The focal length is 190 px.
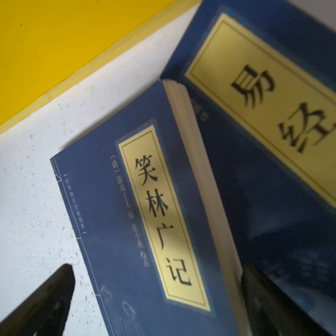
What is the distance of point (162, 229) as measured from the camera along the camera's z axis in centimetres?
10.5

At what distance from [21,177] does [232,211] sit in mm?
222

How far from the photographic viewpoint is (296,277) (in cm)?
9.8

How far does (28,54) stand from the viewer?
15.1 cm

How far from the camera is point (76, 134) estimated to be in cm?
15.8

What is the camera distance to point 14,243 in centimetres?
23.1

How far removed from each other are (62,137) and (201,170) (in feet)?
0.446

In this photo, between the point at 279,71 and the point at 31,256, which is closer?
the point at 279,71

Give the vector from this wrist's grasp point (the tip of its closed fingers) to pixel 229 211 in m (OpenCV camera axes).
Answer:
(0.039, -0.027, 0.010)

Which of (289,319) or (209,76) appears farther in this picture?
(209,76)

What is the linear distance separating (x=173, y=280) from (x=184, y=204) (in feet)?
0.147

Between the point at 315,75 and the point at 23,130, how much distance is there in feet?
0.778

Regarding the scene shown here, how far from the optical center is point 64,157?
0.146m

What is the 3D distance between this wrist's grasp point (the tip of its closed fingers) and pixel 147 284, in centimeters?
3.3

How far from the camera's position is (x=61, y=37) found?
0.439ft

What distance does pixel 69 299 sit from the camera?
3.47 inches

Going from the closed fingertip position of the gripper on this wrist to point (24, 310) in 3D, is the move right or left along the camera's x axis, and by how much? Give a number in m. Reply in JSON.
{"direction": "left", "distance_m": 0.044}

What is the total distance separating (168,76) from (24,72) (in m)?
0.140

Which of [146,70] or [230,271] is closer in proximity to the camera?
[230,271]

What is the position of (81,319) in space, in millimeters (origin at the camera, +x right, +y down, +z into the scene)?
(-93, 151, 197)

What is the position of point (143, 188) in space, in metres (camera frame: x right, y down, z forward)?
(-0.014, 0.011, 0.107)

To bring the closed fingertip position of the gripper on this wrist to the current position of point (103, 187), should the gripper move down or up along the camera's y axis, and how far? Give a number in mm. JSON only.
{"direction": "up", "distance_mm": 37}

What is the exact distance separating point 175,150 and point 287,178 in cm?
5.2

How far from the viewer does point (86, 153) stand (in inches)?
5.13

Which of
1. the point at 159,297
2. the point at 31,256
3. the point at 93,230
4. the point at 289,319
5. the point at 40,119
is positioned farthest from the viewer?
the point at 31,256

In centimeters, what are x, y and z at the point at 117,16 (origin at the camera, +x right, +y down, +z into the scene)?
(-3.1, -8.8, 11.4)

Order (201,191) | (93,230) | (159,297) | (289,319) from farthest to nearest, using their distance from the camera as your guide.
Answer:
(93,230)
(159,297)
(201,191)
(289,319)
